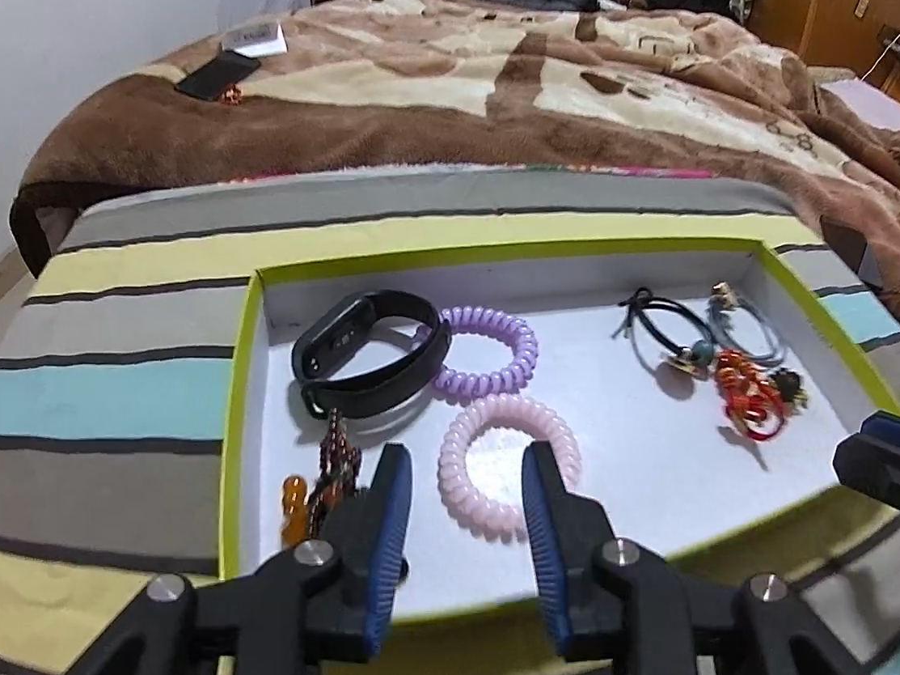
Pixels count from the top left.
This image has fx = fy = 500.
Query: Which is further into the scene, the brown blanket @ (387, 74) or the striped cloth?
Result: The brown blanket.
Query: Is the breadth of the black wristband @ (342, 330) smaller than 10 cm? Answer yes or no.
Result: Yes.
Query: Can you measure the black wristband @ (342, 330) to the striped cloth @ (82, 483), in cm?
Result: 13.2 cm.
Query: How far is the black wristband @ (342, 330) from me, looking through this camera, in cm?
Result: 20.2 cm.
